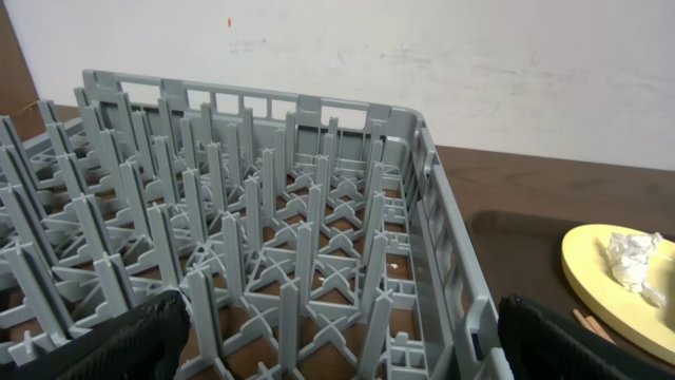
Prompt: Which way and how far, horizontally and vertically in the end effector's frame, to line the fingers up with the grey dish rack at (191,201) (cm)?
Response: left by 12.7cm, then down by 6.5cm

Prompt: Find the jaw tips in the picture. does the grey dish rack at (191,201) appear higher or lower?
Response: higher

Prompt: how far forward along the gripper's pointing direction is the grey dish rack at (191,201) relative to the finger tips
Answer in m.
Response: approx. 0.188m

